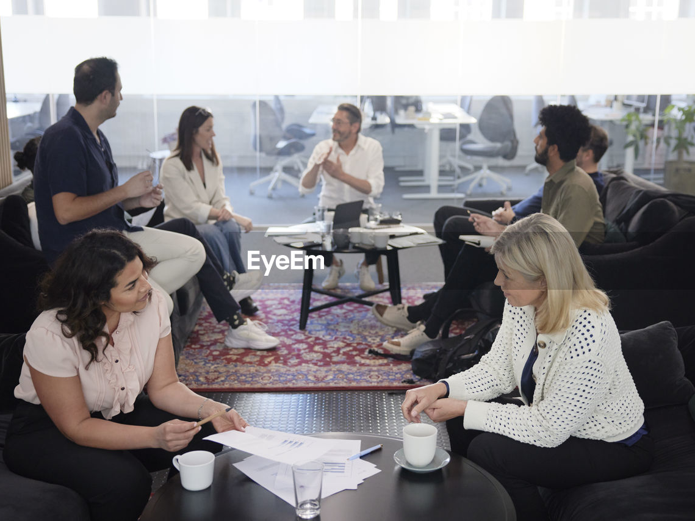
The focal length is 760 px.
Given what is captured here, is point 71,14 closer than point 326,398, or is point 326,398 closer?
point 326,398

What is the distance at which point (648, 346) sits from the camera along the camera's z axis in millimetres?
2365

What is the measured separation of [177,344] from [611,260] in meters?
2.10

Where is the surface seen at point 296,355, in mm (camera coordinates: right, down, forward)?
(-264, 498, 3986)

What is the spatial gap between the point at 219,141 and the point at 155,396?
5.11 m

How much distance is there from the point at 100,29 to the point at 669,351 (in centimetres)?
574

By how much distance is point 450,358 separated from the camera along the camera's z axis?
345 centimetres

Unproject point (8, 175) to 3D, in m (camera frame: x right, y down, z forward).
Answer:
(-1.98, -0.50, 4.47)

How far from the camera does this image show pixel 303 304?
437 cm

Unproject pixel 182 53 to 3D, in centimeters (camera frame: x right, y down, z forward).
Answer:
(-146, -182, 673)

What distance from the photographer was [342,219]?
445cm

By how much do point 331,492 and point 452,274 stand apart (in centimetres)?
233

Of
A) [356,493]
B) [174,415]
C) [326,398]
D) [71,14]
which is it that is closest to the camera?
[356,493]

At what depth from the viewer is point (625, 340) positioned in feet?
7.86

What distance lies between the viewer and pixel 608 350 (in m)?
1.94

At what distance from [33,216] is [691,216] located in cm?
322

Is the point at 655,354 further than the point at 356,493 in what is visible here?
Yes

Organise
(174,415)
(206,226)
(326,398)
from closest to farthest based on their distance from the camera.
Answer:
1. (174,415)
2. (326,398)
3. (206,226)

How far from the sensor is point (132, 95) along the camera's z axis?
22.3 feet

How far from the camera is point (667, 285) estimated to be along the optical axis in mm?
3655

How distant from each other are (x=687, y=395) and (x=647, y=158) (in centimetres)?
555

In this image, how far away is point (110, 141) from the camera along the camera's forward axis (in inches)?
270

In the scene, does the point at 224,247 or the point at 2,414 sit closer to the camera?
the point at 2,414
